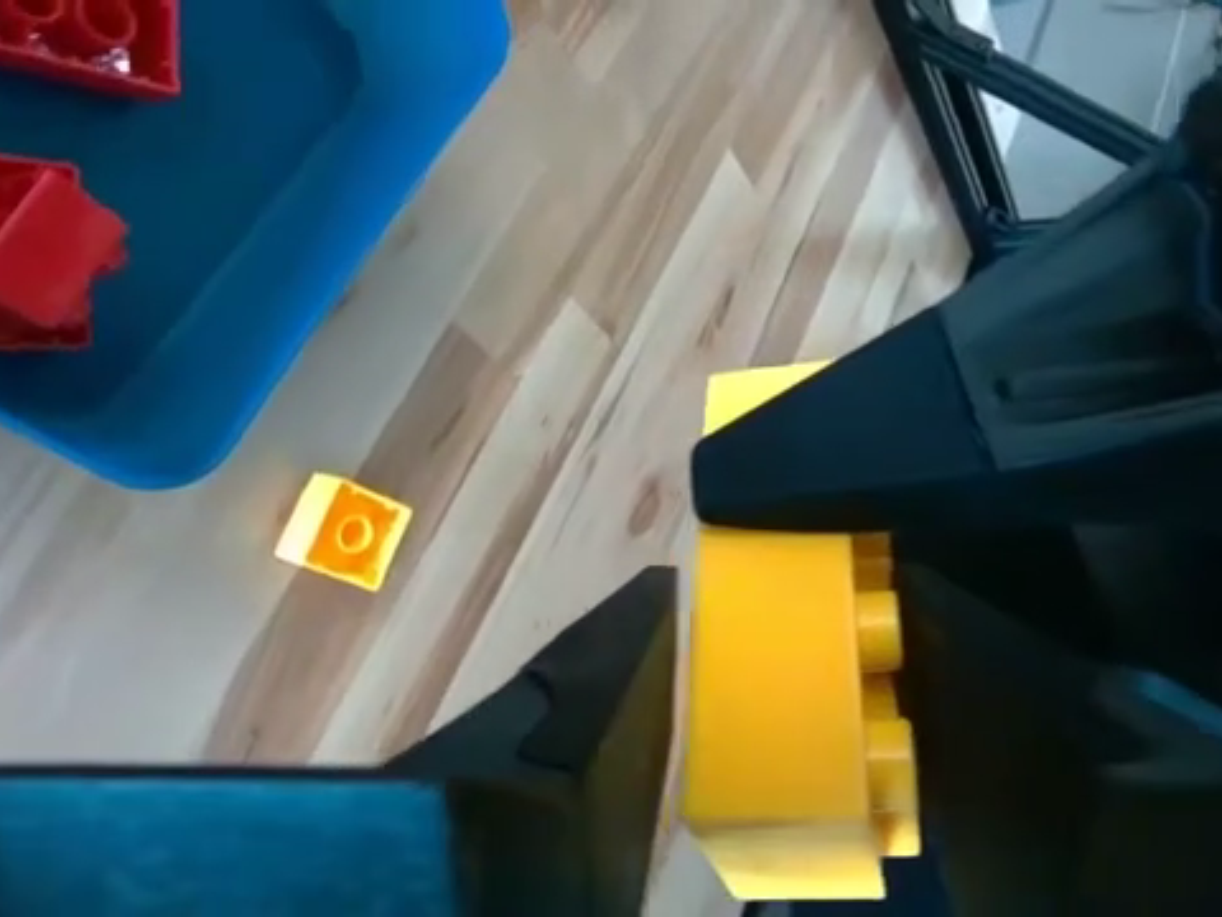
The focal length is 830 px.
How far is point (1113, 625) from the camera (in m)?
0.132
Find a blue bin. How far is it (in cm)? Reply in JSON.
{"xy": [255, 174], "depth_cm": 27.6}
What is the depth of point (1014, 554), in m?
0.141
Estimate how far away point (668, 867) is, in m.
0.498
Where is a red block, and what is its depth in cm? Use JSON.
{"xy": [11, 238], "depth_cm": 18.9}
